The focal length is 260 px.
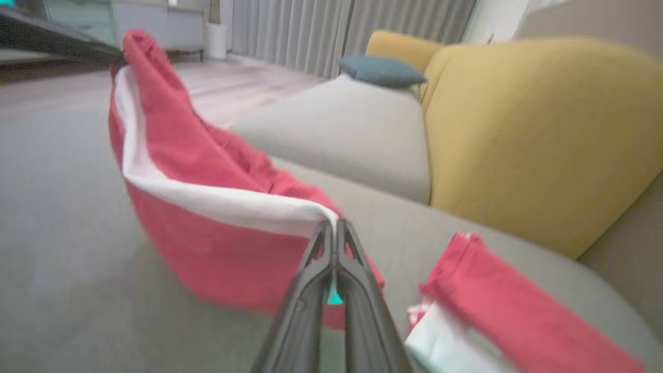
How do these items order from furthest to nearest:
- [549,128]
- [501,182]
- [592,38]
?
[592,38] > [501,182] > [549,128]

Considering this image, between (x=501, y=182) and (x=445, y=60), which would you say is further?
(x=445, y=60)

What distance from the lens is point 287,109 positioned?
2.500 ft

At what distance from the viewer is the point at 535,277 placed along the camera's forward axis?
1.138 feet

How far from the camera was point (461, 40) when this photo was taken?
2.994 meters

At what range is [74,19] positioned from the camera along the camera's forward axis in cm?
157.3

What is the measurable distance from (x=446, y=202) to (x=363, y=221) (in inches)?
12.47

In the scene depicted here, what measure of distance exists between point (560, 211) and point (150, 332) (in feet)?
2.105

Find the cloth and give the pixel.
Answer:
[217, 248]

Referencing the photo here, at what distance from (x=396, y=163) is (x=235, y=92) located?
191.6cm

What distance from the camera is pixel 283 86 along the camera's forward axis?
2613 mm

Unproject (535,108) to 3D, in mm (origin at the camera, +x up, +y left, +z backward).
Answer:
(164, -336, -412)

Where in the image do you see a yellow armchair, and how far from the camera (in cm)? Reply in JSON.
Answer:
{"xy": [538, 129], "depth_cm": 42.0}

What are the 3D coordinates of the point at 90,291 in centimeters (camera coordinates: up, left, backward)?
(-6.9, 19.7, -20.1)

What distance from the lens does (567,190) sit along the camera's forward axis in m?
0.449

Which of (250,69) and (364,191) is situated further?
(250,69)

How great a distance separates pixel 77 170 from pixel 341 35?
147.13 inches

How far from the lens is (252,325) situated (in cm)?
20.4

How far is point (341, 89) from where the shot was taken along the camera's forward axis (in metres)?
1.153
